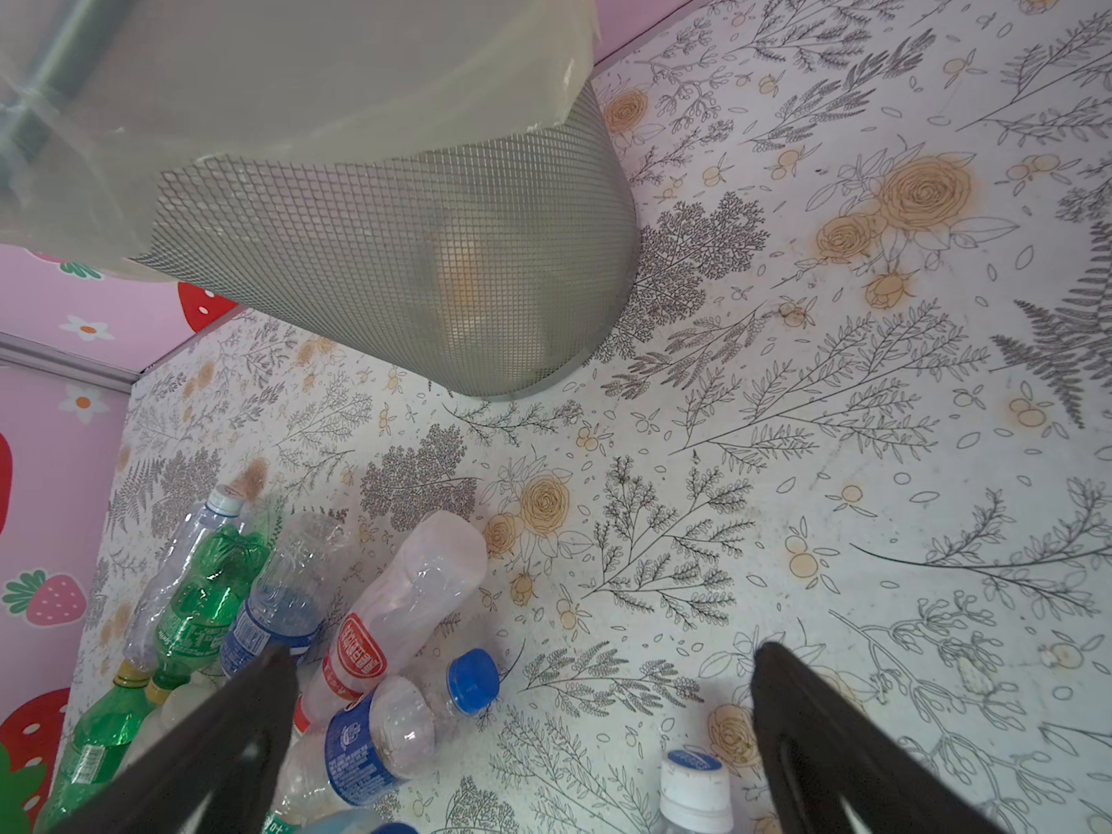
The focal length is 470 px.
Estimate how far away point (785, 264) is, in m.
0.289
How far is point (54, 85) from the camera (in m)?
0.110
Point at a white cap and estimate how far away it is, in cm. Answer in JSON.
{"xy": [696, 783], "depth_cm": 20.7}
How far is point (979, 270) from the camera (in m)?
0.239
